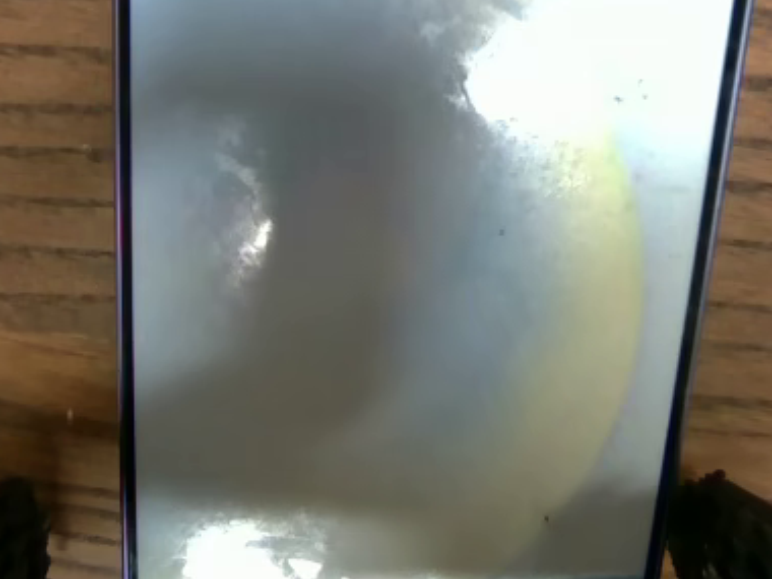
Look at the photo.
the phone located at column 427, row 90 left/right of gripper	Right
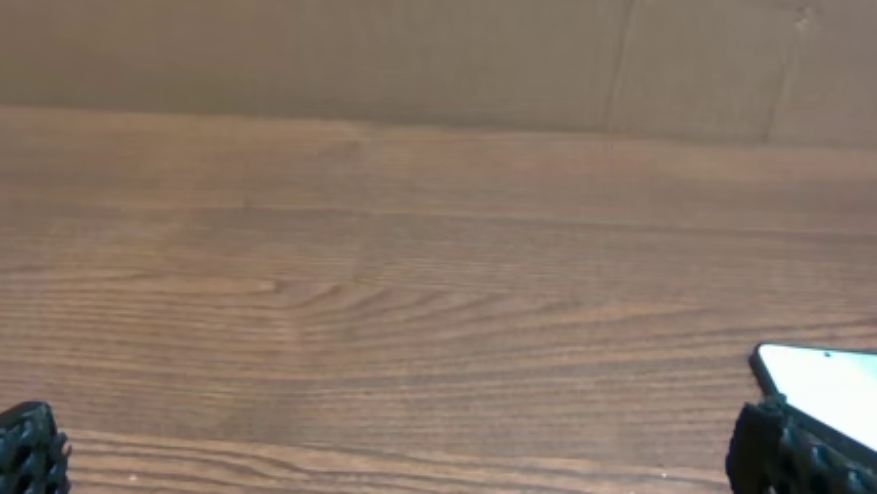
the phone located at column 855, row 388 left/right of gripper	Right
